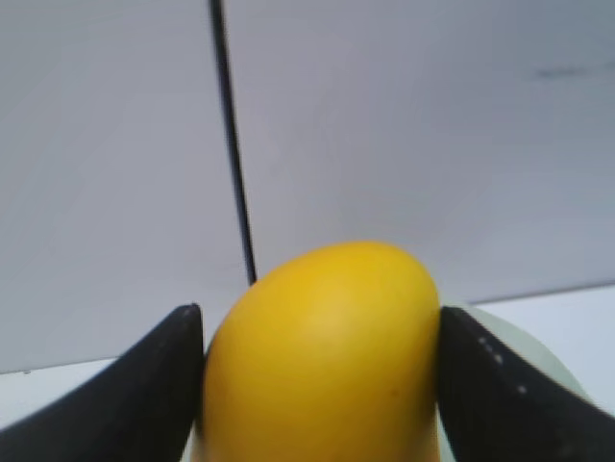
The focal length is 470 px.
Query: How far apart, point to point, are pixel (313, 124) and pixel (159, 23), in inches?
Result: 3.1 in.
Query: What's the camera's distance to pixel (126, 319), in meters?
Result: 0.266 m.
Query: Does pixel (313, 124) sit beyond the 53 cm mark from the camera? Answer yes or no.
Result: No.
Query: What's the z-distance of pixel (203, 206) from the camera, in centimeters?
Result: 23.3 cm.
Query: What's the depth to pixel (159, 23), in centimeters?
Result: 17.7 cm.
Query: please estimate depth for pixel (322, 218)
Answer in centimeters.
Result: 26.4 cm.
